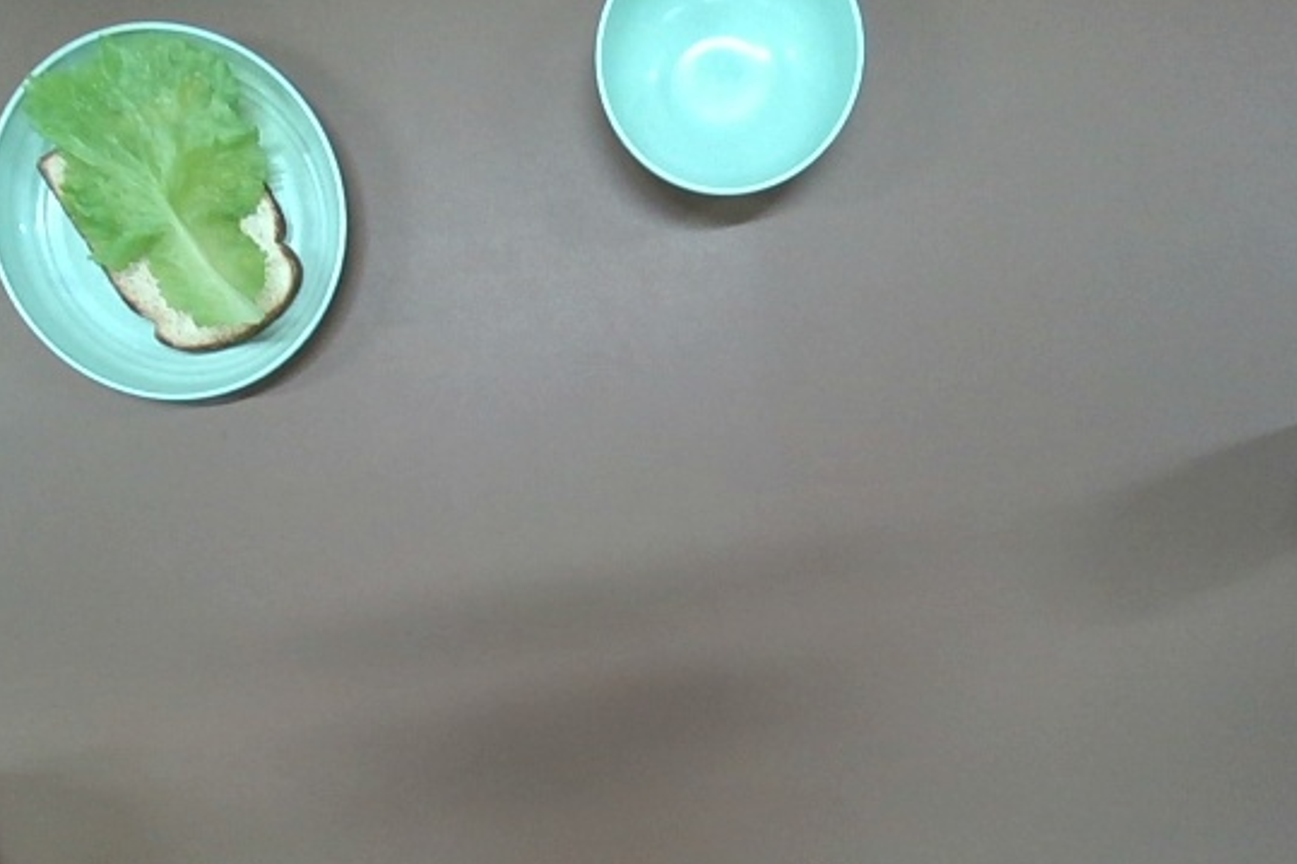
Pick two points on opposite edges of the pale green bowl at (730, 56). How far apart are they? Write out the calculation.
True span ≈ 13.4 cm
Edges: (597, 74), (860, 74)
Span in pixels = 860 - 597 = 263 px
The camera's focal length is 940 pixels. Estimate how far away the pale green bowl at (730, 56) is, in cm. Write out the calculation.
Distance from the camera = focal length * true span / span in pixels = 940 * 13.4 / 263 = 47.9 cm
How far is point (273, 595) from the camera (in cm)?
56.7
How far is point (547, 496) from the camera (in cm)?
55.5
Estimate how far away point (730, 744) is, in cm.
58.0
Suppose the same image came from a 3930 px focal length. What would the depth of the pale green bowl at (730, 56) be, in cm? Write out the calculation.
Distance from the camera = focal length * true span / span in pixels = 3930 * 13.4 / 263 = 200.2 cm
